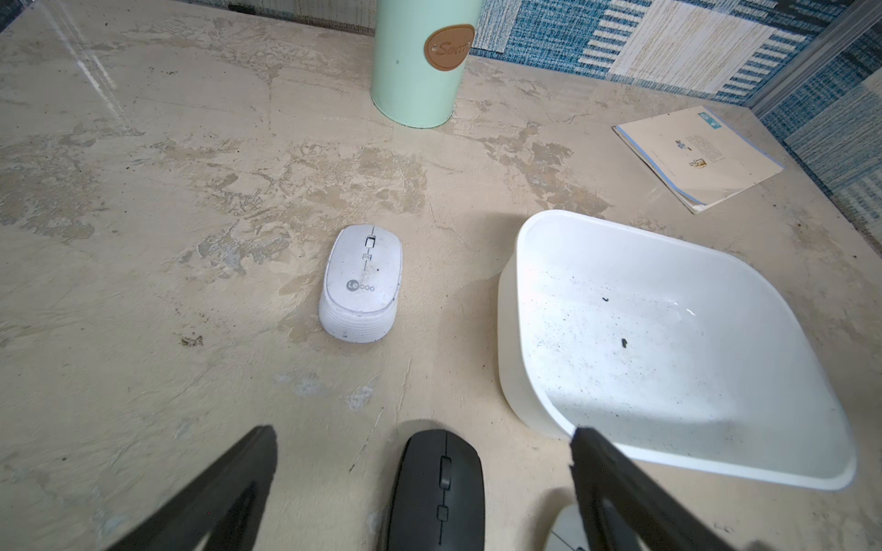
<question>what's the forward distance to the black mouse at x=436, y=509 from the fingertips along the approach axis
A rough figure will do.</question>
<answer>3 centimeters.</answer>
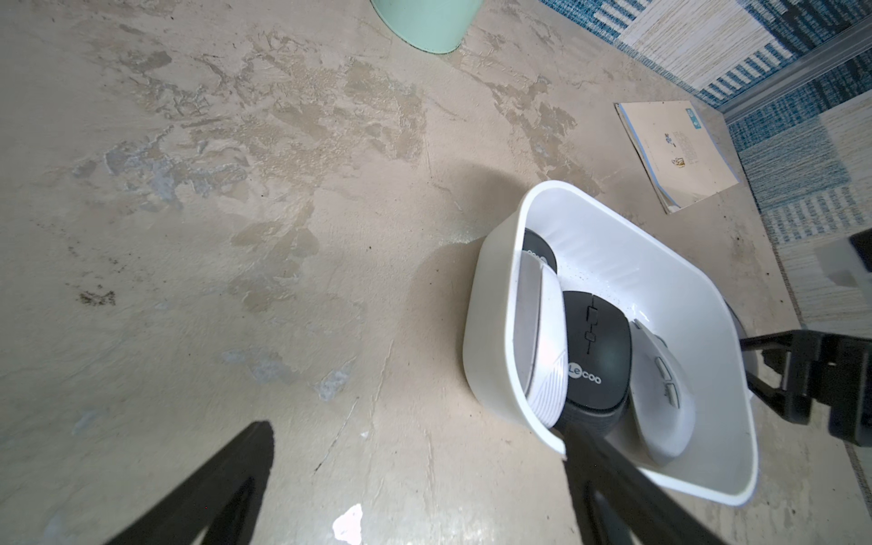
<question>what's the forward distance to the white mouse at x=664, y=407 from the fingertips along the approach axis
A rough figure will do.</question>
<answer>10 centimeters.</answer>
